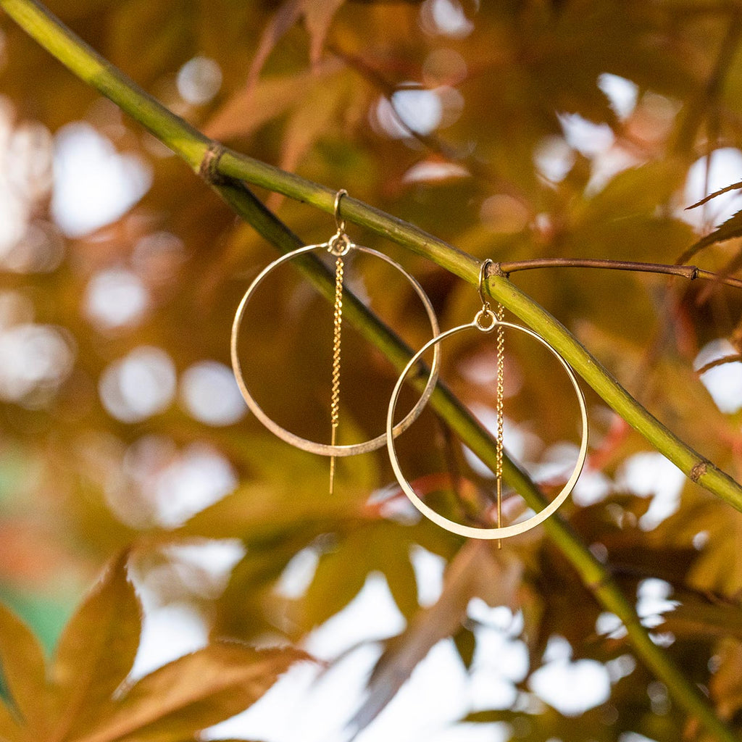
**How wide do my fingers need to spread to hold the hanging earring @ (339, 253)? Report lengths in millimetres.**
~36 millimetres

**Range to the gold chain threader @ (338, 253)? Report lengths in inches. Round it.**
~8 inches

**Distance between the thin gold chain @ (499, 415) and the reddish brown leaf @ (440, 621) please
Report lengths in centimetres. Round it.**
~7 centimetres

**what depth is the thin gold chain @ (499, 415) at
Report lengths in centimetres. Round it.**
~18 centimetres

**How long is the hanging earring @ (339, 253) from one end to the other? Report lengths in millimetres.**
~53 millimetres

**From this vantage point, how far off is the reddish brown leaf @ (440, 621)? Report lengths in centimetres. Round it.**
~23 centimetres

